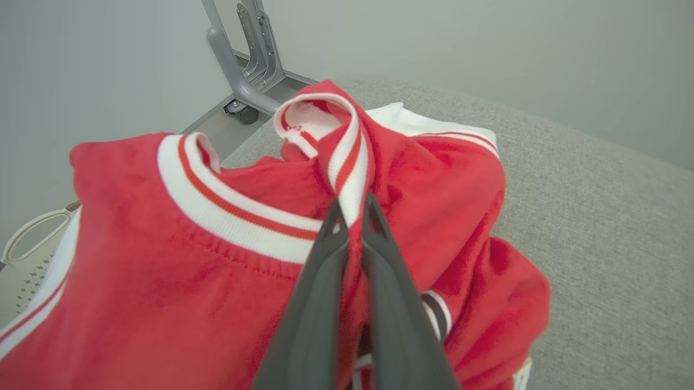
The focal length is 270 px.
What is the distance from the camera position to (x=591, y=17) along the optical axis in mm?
351

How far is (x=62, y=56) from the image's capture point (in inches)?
14.81

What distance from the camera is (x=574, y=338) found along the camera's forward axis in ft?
0.405

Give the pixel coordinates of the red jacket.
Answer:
[162,292]

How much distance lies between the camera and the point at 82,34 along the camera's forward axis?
1.269 ft

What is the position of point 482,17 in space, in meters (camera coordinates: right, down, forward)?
(0.222, -0.279, 0.427)

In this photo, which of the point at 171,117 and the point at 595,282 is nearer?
the point at 595,282

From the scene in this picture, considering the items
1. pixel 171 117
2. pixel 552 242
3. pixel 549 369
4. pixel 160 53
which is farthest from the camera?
pixel 171 117

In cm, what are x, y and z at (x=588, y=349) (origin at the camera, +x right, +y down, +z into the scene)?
(11.5, 7.8, 12.0)

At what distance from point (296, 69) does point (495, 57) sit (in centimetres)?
51.9

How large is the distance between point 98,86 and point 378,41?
0.532 metres

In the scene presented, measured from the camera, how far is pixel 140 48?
469mm

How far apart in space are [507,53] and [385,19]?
23.6 centimetres

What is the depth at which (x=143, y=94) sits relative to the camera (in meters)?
0.513

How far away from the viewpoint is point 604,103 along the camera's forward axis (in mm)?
417

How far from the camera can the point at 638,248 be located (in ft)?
0.481

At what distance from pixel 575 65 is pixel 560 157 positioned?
0.340 metres

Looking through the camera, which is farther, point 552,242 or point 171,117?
point 171,117
